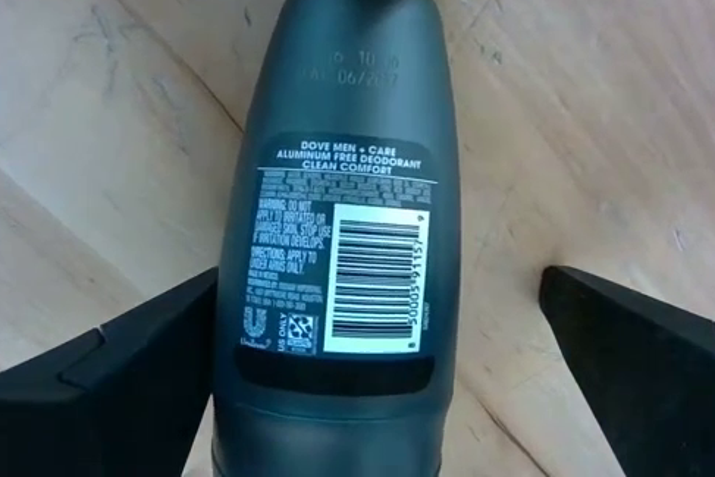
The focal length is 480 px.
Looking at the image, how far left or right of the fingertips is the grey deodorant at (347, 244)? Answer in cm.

1.2 cm to the left

